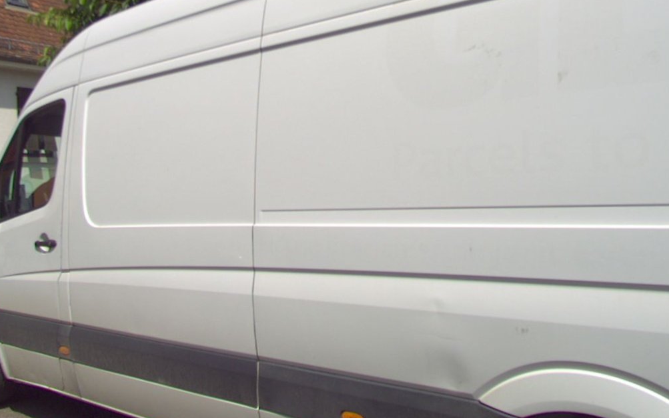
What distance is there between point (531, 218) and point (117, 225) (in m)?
2.21

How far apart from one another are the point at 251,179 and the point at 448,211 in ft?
3.16

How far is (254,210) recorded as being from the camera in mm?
2903

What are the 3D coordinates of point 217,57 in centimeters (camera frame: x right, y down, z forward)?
(-56, -70, 311)

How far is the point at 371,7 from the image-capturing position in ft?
8.47

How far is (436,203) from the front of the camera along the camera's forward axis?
2391mm

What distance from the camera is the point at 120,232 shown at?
3.43 metres

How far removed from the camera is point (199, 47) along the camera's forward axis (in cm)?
319

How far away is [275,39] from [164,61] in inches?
29.7

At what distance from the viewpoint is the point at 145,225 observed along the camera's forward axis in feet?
10.9

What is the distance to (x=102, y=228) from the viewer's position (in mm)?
3551

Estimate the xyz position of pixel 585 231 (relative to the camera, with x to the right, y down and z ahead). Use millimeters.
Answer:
(750, 63, 2055)

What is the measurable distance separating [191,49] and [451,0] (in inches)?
55.1

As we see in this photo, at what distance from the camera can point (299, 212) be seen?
9.07 feet

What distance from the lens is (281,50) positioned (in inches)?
113

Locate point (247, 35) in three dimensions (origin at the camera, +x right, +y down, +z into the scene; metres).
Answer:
(-0.40, -0.77, 2.99)
